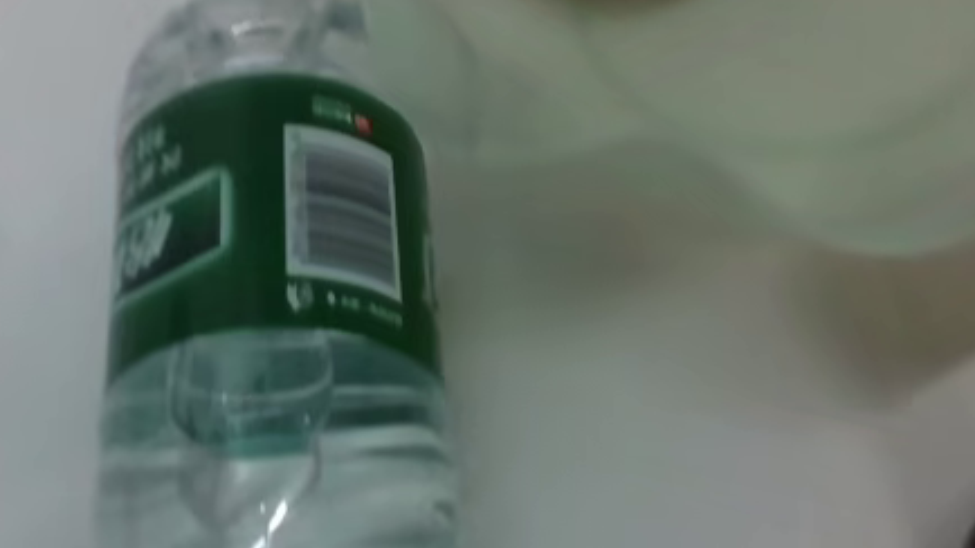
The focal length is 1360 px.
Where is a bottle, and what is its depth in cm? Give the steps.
Location: (279, 481)
Opposite edges: (104, 445), (450, 445)
Apparent span = 450 - 104 = 346 px
True span ≈ 5.7 cm
Distance = focal length · true span / apparent span = 1360 · 5.7 / 346 = 22.4 cm
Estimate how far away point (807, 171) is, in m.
0.289
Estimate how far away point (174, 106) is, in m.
0.242
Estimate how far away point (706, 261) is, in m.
0.281
